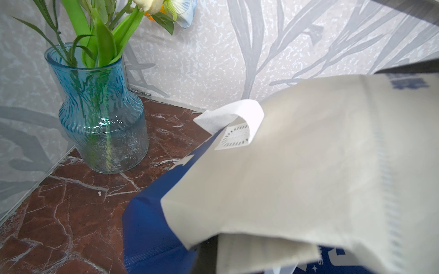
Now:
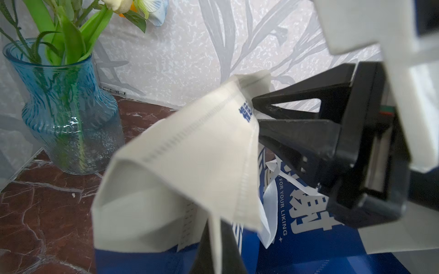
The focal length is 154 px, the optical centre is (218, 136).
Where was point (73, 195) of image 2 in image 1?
[99, 193]
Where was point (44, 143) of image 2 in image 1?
[76, 142]
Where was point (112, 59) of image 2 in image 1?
[140, 62]
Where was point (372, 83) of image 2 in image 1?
out of view
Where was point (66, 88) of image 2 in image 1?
[97, 90]
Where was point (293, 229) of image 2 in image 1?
[332, 260]
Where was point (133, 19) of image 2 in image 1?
[161, 21]
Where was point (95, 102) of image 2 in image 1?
[123, 103]
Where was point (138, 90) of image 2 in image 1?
[162, 92]
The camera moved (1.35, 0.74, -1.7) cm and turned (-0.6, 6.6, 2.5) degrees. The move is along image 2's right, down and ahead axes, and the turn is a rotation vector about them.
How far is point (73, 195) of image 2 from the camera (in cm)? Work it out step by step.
In image 1: (99, 193)
Lens distortion: small
Corrected for the turn = (99, 193) rotated by (0.6, -6.6, -2.5) degrees = (71, 203)
Parallax in y = 203 - 195 = 8 px, too small to triangulate
Depth by eye ≈ 27.0 cm
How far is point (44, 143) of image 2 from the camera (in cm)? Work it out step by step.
In image 1: (76, 142)
Lens distortion: small
Corrected for the turn = (76, 142) rotated by (0.6, -6.6, -2.5) degrees = (40, 148)
Parallax in y = 148 - 143 = 5 px, too small to triangulate
Depth by eye ≈ 23.3 cm
